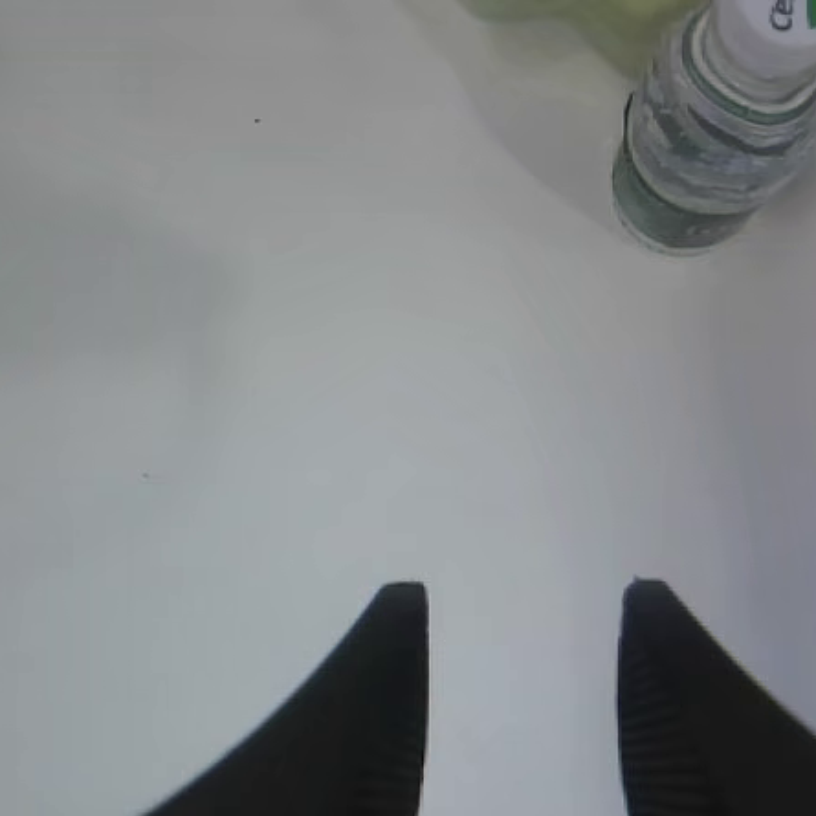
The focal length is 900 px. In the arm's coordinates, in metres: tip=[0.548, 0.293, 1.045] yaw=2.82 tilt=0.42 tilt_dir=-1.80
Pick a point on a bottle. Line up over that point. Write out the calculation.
Bottle: pixel (727, 110)
Where the gripper would land: (537, 520)
Error right in the picture ~ 0.052 m
Error up in the picture ~ 0.125 m
Picture right, in the arm's axes = (cos(yaw), sin(yaw)) = (cos(2.82), sin(2.82)) = (-0.949, 0.316)
Picture up, in the arm's axes = (-sin(yaw), cos(yaw)) = (-0.316, -0.949)
Move = error right * picture right + error up * picture up = 0.052 * (-0.949, 0.316) + 0.125 * (-0.316, -0.949) = (-0.089, -0.102) m
Target = tip + move = (0.548, 0.293) + (-0.089, -0.102) = (0.459, 0.191) m
Length of the move = sqrt((-0.089)**2 + (-0.102)**2) = 0.135 m
Lined up already (within 0.02 m)? 0.135 >= 0.02, so no
